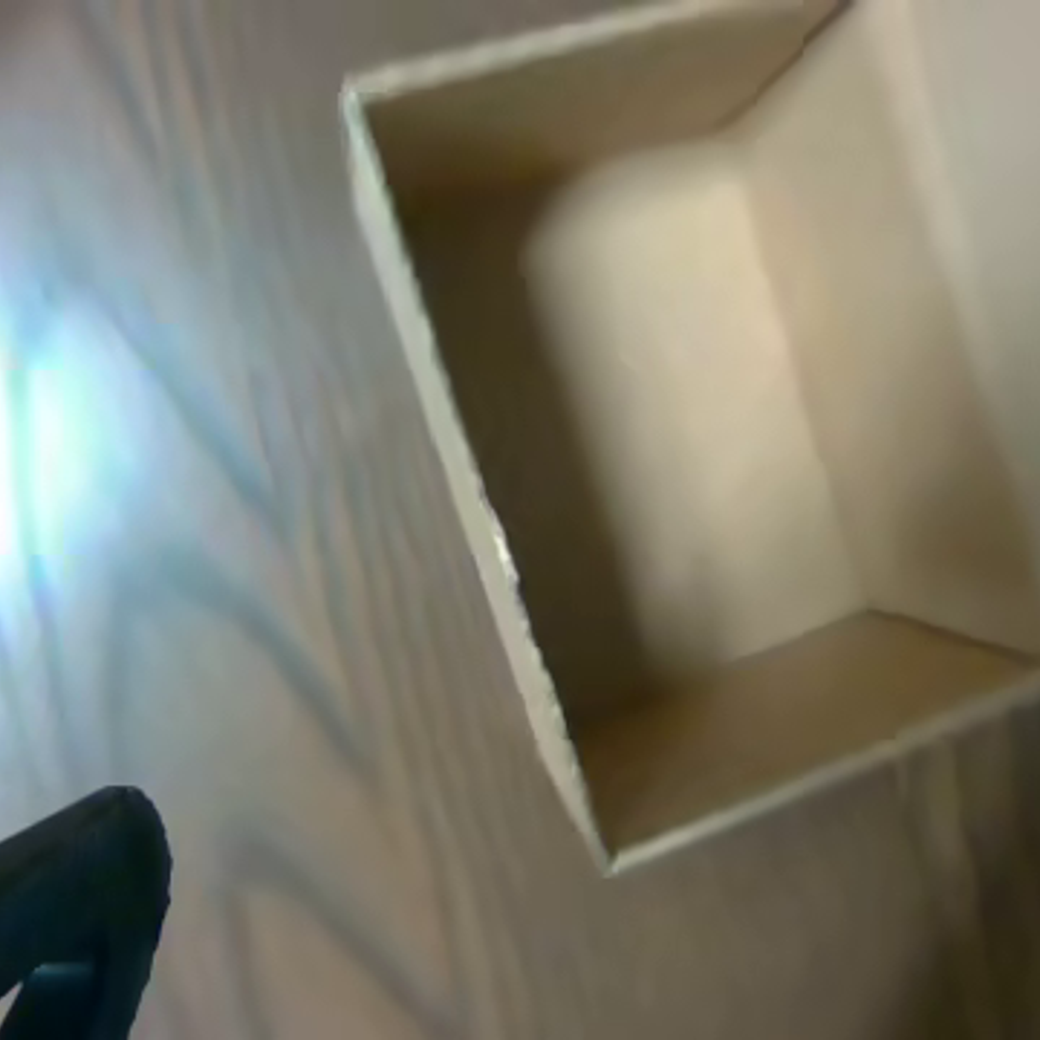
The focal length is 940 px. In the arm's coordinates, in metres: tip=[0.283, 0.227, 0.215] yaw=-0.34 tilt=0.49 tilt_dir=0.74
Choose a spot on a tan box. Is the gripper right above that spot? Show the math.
Tan box: pixel (902, 293)
Going straight down, the gripper lands at: (444, 619)
Error right in the picture ≈ 0.119 m
Error up in the picture ≈ 0.098 m
Picture right, in the arm's axes = (cos(yaw), sin(yaw)) = (cos(-0.34), sin(-0.34)) = (0.943, -0.333)
Picture up, in the arm's axes = (-sin(yaw), cos(yaw)) = (0.333, 0.943)
Move = error right × picture right + error up × picture up = 0.119 × (0.943, -0.333) + 0.098 × (0.333, 0.943) = (0.145, 0.053) m
New position = tip + move = (0.283, 0.227) + (0.145, 0.053) = (0.428, 0.280) m
Distance to move = √(0.145² + 0.053²) = 0.154 m
Lined up (within 0.02 m)? 0.154 ≥ 0.02, so no
